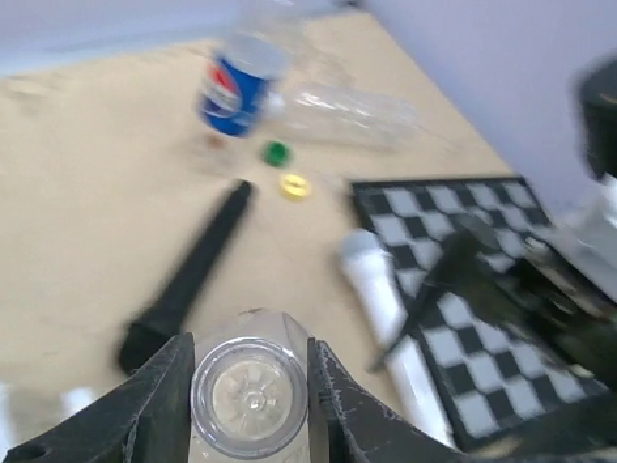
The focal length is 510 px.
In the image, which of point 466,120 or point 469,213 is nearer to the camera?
point 469,213

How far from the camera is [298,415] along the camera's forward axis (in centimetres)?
13.1

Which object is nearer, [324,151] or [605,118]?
[605,118]

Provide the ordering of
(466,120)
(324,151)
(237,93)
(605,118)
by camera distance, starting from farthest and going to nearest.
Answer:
1. (466,120)
2. (324,151)
3. (237,93)
4. (605,118)

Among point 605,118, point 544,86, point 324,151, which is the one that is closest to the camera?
point 605,118

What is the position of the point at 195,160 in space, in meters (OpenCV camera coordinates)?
(-0.123, -0.077, 0.553)

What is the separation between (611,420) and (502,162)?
0.596 m

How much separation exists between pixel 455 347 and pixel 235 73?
349 mm

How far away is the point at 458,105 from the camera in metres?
0.853

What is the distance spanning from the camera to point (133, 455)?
0.075 meters

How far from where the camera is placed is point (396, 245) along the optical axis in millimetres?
581

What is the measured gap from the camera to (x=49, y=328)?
0.395 metres

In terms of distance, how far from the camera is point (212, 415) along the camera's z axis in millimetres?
127

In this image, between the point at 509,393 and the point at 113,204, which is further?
the point at 509,393

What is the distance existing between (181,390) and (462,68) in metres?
0.816

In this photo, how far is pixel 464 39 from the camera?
31.85 inches

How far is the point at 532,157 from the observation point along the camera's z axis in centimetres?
79.6

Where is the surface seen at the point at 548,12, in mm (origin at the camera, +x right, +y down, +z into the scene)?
(320, -292, 716)

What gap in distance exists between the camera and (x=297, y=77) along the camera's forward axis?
2.305ft

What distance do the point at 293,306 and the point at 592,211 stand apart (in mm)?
329

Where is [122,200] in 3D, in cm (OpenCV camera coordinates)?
(-18.2, -3.0, 48.8)

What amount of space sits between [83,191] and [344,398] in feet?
1.461

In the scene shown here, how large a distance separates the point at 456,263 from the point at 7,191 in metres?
0.391
